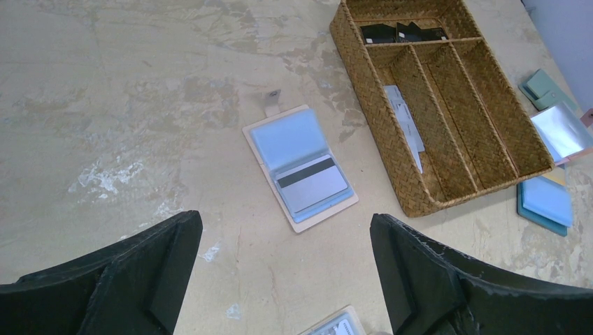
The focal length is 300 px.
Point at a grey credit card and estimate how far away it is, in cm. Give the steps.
Position in the image: (312, 181)
Opposite edges: (281, 196), (338, 168)
Size in the image = sqrt((338 - 281)^2 + (196 - 168)^2) = 64 px
Physical size: about 8.9 cm
Distance from the camera = focal length * physical size / size in the image = 300 * 8.9 / 64 = 41.7 cm
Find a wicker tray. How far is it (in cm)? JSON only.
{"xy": [487, 153], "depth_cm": 47.1}
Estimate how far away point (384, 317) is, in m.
0.380
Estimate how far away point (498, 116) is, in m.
0.528
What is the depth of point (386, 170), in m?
0.452
